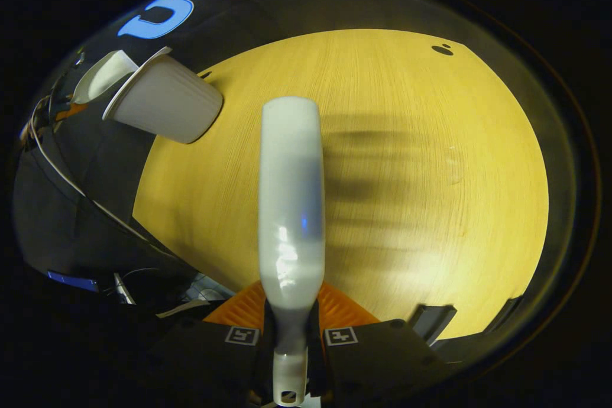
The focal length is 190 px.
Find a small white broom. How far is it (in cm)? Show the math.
Location: (291, 200)
Opposite edges: (258, 251), (324, 251)
Size in pixels = 324 - 258 = 66 px
Real size ≈ 3.5 cm
Depth = focal length * real size / size in pixels = 190 * 3.5 / 66 = 10.1 cm
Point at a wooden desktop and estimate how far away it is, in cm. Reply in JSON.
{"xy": [412, 189], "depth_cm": 19.7}
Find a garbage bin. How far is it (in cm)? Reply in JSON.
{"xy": [166, 100], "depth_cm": 25.0}
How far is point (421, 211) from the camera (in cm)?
18.8
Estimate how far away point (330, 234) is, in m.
0.24
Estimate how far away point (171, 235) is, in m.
0.41
